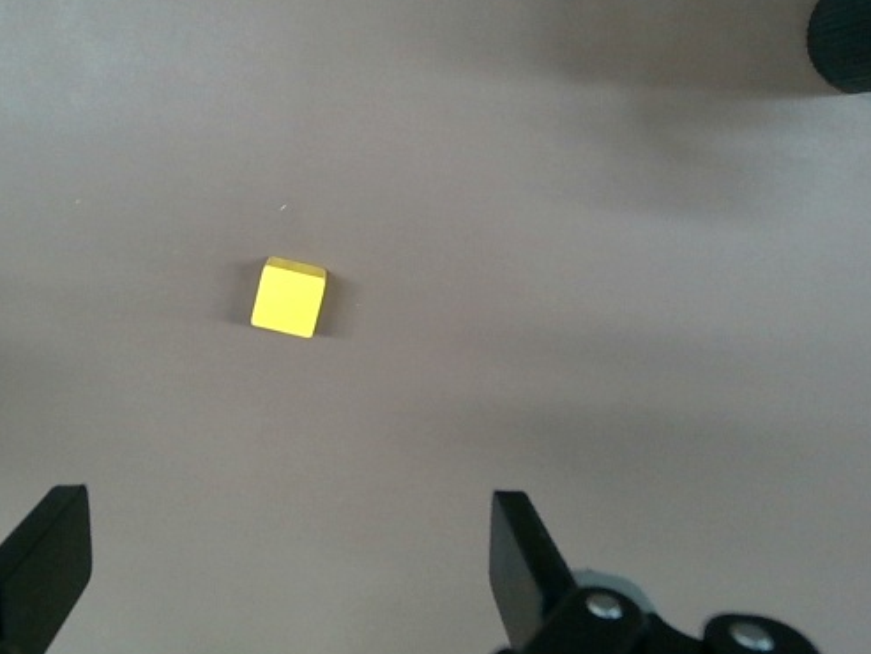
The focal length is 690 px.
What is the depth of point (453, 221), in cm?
57.8
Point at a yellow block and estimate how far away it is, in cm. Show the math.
Position in the image: (292, 287)
Opposite edges: (258, 289), (320, 304)
Size in the image = sqrt((320 - 258)**2 + (304 - 289)**2) = 64 px
Physical size ~ 5.0 cm
Depth = focal length * physical size / size in the image = 690 * 5.0 / 64 = 53.9 cm
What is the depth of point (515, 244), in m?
0.580
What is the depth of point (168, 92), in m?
0.566
